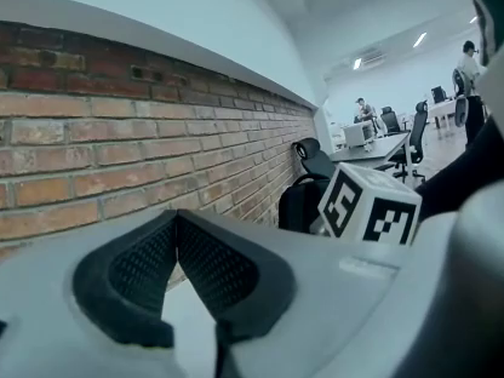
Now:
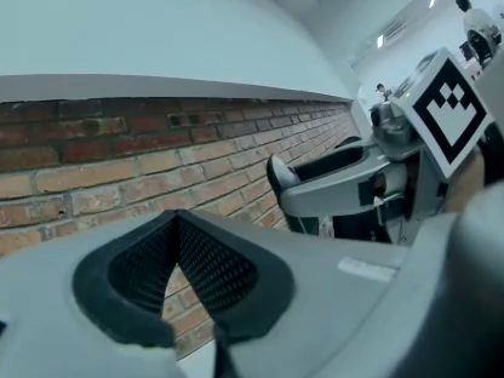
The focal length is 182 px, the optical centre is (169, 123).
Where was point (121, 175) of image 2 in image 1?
[70, 112]
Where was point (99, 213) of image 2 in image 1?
[39, 147]
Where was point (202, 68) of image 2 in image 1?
[175, 24]
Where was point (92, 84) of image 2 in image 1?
[57, 10]
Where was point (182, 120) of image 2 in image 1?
[145, 74]
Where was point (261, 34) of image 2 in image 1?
[243, 18]
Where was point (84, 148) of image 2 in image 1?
[36, 77]
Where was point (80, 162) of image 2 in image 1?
[29, 91]
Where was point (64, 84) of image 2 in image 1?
[29, 4]
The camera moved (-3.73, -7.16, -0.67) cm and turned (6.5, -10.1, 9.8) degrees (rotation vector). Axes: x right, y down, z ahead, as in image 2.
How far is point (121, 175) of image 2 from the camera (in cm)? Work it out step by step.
Match in image 1: (70, 112)
Lens distortion: too large to triangulate
Estimated depth ~ 41.9 cm
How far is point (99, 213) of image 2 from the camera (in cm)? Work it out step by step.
Match in image 1: (39, 147)
Lens distortion: too large to triangulate
Estimated depth ~ 36.0 cm
